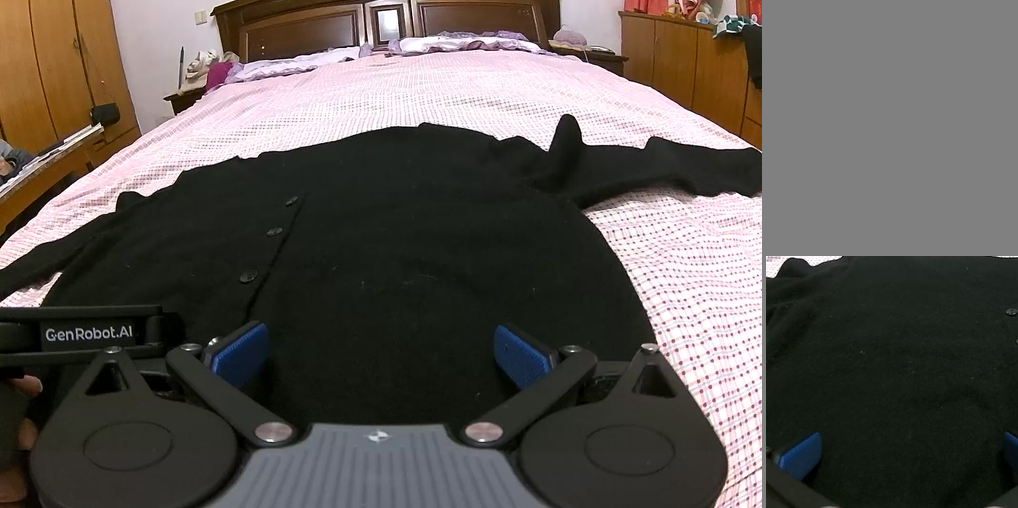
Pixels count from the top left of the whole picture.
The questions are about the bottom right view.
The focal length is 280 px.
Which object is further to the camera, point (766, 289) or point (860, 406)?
point (766, 289)

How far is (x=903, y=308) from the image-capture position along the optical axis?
26.4 centimetres

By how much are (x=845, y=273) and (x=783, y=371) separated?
166 millimetres

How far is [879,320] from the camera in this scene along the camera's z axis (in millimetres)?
249

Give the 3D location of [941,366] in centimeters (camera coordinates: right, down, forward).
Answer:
(3.7, -1.1, 21.2)

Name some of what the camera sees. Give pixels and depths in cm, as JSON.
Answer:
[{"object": "black cardigan", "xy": [892, 342], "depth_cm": 22.9}]

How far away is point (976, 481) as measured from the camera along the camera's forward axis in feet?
0.483

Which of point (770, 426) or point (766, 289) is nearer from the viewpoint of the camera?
point (770, 426)

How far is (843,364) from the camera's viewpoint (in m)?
0.208

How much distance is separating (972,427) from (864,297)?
0.173 metres

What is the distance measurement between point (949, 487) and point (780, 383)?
0.432 ft

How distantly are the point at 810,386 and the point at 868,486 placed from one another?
8.3cm

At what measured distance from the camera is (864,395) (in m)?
0.190

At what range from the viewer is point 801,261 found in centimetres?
32.4

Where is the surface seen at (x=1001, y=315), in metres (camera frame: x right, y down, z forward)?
(0.108, -0.065, 0.260)

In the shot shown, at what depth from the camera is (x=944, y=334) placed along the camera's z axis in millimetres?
239

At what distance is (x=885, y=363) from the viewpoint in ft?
0.696

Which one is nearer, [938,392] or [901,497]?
[901,497]
